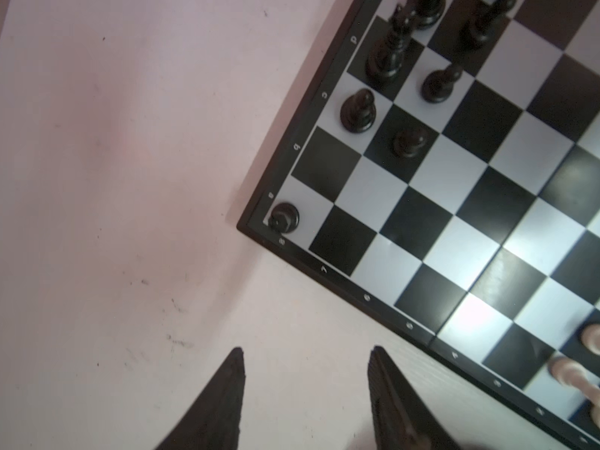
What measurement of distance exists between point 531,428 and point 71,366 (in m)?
0.36

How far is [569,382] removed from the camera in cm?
14.6

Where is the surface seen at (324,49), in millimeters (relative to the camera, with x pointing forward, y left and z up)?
(157, -16, 104)

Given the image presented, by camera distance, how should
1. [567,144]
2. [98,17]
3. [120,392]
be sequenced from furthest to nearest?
1. [120,392]
2. [98,17]
3. [567,144]

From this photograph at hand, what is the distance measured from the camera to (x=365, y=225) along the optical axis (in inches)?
6.06

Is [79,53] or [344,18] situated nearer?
[344,18]

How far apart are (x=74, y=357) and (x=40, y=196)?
0.12 meters

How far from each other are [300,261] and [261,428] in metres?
0.14

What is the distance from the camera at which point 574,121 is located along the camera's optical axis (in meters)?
0.13

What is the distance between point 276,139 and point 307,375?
16.2 centimetres

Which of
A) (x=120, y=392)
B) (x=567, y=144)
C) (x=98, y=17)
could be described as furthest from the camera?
(x=120, y=392)

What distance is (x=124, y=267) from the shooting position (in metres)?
0.20

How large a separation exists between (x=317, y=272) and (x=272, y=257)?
1.43 inches

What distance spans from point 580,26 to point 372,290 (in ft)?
0.56

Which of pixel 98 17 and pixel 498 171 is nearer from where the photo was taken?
pixel 498 171

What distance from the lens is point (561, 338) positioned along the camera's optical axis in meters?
0.15

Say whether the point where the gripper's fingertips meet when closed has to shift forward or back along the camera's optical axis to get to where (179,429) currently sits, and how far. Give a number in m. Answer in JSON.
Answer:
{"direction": "back", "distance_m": 0.033}

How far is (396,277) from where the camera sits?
0.513 ft

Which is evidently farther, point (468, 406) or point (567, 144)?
point (468, 406)

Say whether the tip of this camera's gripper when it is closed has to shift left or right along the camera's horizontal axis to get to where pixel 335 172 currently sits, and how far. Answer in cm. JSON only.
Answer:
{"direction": "right", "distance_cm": 2.1}

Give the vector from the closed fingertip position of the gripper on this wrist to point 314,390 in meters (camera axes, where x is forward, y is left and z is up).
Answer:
(0.096, -0.010, -0.067)

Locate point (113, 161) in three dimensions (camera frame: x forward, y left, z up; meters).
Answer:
(0.184, 0.135, 0.044)

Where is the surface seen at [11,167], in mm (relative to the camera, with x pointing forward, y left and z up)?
(195, 220, 42)

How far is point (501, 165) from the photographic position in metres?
0.14

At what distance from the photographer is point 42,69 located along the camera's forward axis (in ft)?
0.59

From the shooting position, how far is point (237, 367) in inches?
3.44

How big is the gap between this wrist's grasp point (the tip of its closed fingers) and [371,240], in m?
0.09
